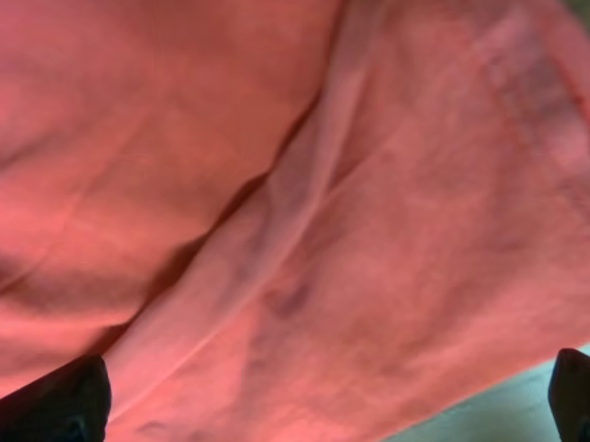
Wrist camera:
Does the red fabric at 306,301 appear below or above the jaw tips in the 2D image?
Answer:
Above.
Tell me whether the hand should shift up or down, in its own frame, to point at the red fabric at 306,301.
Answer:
Down.
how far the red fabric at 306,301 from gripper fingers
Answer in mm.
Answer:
89mm.
